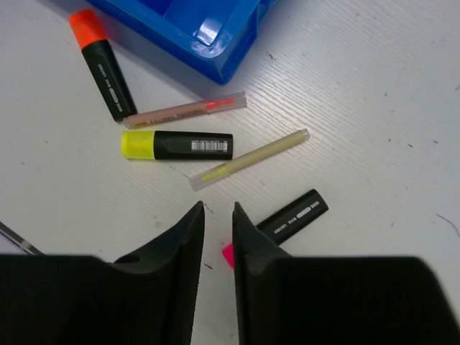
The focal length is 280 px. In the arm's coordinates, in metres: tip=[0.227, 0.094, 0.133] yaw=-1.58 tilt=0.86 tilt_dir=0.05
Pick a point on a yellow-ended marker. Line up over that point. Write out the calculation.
Yellow-ended marker: at (176, 144)
Going straight down, the gripper lands at: (233, 190)
Gap right in the image ≈ -0.051 m
Gap up in the image ≈ 0.043 m
Image right, in the arm's axes = (cos(yaw), sin(yaw)) = (cos(-1.58), sin(-1.58)) = (-0.009, -1.000)
Image up, in the arm's axes = (-sin(yaw), cos(yaw)) = (1.000, -0.009)
Move = gap right × image right + gap up × image up = -0.051 × (-0.009, -1.000) + 0.043 × (1.000, -0.009) = (0.043, 0.051) m
Goal = tip + move = (0.227, 0.094) + (0.043, 0.051) = (0.270, 0.145) m
Length of the move = √(0.043² + 0.051²) = 0.067 m
Already lined up (within 0.02 m)? 0.067 ≥ 0.02, so no
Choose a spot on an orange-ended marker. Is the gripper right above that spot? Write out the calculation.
Orange-ended marker: at (102, 65)
Going straight down, the gripper lands at: (233, 190)
Gap right in the image ≈ -0.123 m
Gap up in the image ≈ 0.117 m
Image right, in the arm's axes = (cos(yaw), sin(yaw)) = (cos(-1.58), sin(-1.58)) = (-0.009, -1.000)
Image up, in the arm's axes = (-sin(yaw), cos(yaw)) = (1.000, -0.009)
Move = gap right × image right + gap up × image up = -0.123 × (-0.009, -1.000) + 0.117 × (1.000, -0.009) = (0.118, 0.122) m
Goal = tip + move = (0.227, 0.094) + (0.118, 0.122) = (0.345, 0.216) m
Length of the move = √(0.118² + 0.122²) = 0.170 m
Lined up (within 0.02 m)? 0.170 ≥ 0.02, so no
